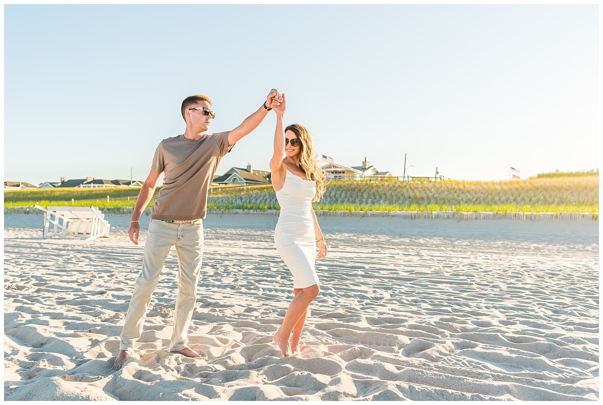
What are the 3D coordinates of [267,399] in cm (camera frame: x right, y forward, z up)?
(-20, 262, -115)

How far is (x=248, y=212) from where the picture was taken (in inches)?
745

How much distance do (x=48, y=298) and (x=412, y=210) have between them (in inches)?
577

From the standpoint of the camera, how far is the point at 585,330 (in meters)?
4.06

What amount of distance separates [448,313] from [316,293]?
6.54ft

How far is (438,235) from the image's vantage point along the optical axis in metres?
13.8

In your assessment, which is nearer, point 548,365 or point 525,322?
point 548,365

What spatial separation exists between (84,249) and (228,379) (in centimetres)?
833

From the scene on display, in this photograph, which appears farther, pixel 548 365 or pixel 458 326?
pixel 458 326

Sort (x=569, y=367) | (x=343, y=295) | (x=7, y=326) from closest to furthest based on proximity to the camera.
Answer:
(x=569, y=367) < (x=7, y=326) < (x=343, y=295)

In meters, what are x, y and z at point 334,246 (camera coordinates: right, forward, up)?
(0.85, 11.49, -1.13)

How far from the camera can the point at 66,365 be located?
3172 millimetres

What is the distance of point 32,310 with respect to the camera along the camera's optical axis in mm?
4590

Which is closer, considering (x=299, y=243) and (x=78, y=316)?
(x=299, y=243)

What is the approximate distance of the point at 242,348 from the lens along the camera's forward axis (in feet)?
11.7

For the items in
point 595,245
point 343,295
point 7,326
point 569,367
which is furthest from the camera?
point 595,245

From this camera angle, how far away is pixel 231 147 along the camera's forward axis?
11.1ft

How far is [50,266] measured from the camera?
7367 mm

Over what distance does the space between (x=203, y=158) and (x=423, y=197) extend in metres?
22.9

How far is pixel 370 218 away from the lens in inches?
658

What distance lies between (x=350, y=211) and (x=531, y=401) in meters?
14.6

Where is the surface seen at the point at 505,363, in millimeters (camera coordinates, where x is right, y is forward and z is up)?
(1489, 3295, -1177)

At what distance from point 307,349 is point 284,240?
90 centimetres
